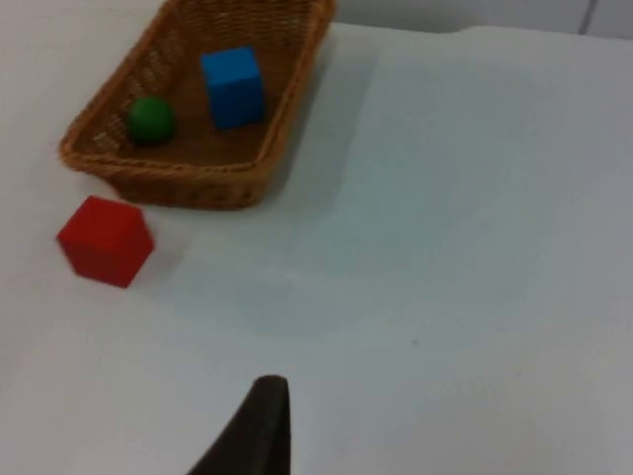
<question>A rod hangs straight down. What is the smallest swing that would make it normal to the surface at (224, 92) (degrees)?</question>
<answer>87</answer>
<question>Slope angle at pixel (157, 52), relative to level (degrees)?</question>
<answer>75</answer>
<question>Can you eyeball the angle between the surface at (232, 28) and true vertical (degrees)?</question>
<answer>17</answer>
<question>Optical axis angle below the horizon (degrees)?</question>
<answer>49</answer>
